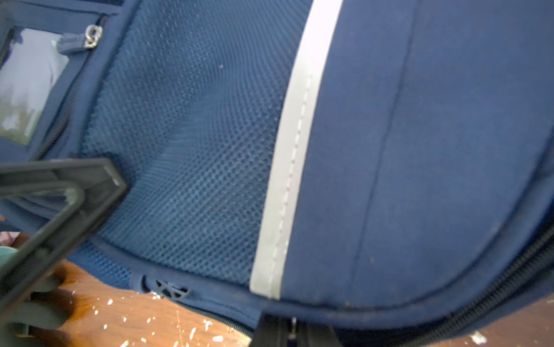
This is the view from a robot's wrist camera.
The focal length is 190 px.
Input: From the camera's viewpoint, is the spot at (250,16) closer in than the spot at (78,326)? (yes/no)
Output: yes
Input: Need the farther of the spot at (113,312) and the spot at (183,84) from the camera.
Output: spot at (113,312)
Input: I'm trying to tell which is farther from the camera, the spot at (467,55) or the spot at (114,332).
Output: spot at (114,332)
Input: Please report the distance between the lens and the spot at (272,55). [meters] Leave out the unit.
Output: 0.067
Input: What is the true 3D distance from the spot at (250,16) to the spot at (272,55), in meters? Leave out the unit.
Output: 0.026
